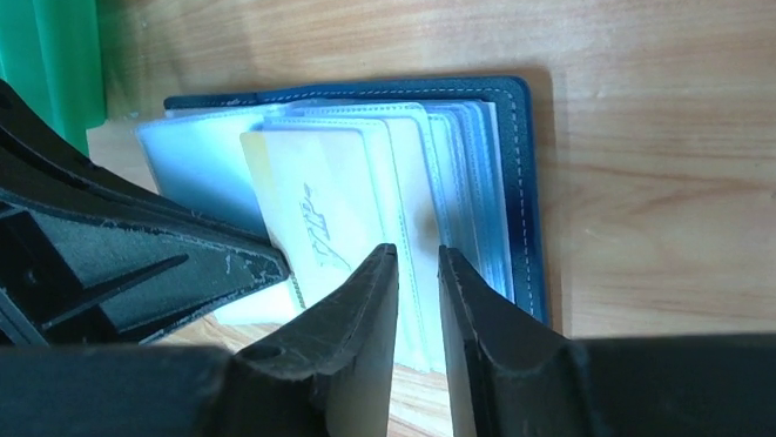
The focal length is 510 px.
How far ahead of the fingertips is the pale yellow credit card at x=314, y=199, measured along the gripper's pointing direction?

The remaining forward travel before the fingers are even with the pale yellow credit card at x=314, y=199 is 2.6 centimeters.

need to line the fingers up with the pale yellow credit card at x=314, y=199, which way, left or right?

Relative to my fingers, the pale yellow credit card at x=314, y=199 is on my left.

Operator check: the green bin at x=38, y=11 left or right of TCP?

Relative to my fingers, the green bin at x=38, y=11 is on my left.

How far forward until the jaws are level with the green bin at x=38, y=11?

The forward distance from the fingertips along the gripper's pointing direction to the green bin at x=38, y=11 is 9.8 centimeters.

